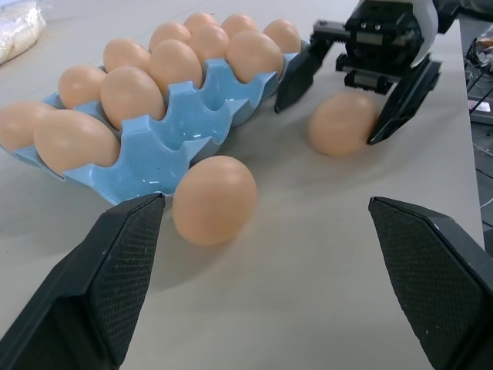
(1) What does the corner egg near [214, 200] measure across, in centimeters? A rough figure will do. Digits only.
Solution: 4
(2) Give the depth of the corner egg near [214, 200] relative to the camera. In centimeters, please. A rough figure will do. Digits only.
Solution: 15
